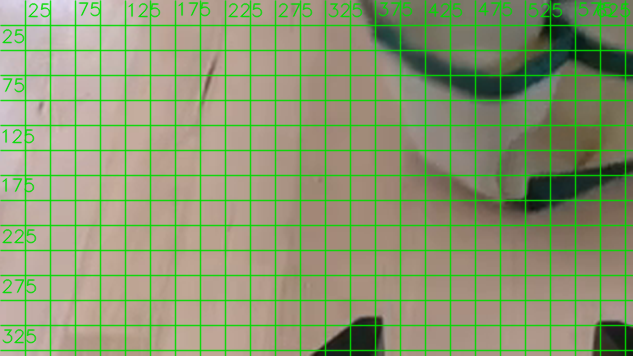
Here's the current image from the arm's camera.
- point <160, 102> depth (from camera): 0.34 m
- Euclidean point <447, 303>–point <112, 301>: 0.14 m
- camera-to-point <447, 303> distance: 0.25 m
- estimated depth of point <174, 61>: 0.35 m
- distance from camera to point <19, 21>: 0.39 m
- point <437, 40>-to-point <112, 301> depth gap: 0.12 m
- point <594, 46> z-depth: 0.18 m
